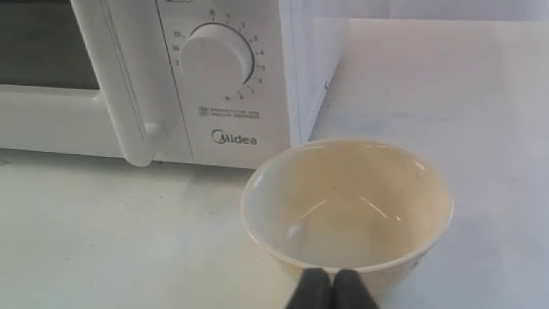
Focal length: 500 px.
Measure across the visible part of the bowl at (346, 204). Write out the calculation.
True size ≈ 12.6 cm
Edge pixels: (246, 187), (441, 233)
Size in the image = √((441 - 246)² + (233 - 187)²) = 200 px
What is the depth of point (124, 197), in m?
0.422
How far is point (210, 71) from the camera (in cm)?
33.9
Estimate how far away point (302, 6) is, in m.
0.382
